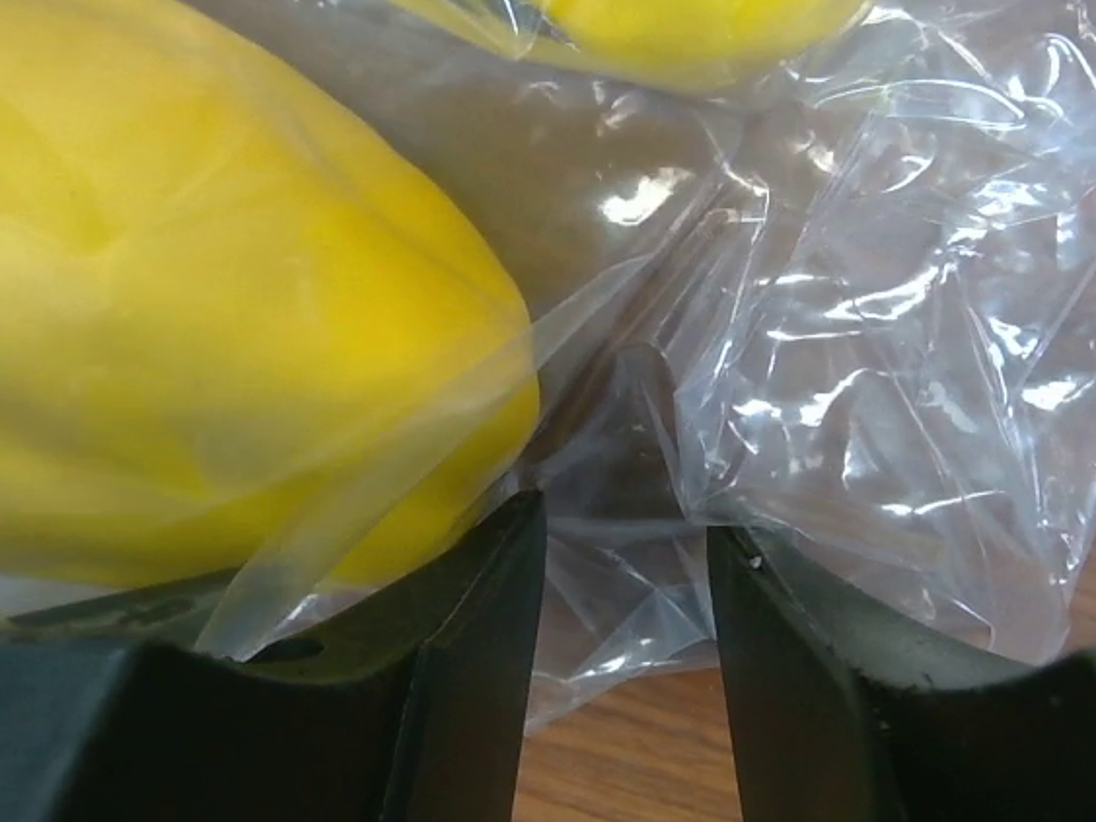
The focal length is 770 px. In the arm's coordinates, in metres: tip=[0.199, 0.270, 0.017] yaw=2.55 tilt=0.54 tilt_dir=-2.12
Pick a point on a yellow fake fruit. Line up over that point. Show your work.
Yellow fake fruit: pixel (236, 293)
Where the gripper would land: (621, 489)
Offset right in the image: about -0.049 m
Offset up in the image: about 0.048 m
Image right, in the arm's axes = (cos(yaw), sin(yaw)) = (cos(2.55), sin(2.55)) = (-0.830, 0.558)
Image up, in the arm's axes = (-sin(yaw), cos(yaw)) = (-0.558, -0.830)
Move = offset right * image right + offset up * image up = -0.049 * (-0.830, 0.558) + 0.048 * (-0.558, -0.830) = (0.014, -0.067) m
Target = tip + move = (0.199, 0.270) + (0.014, -0.067) = (0.213, 0.203) m
Distance to move = sqrt(0.014^2 + (-0.067)^2) = 0.068 m
Already lined up (within 0.02 m)? 0.068 >= 0.02, so no
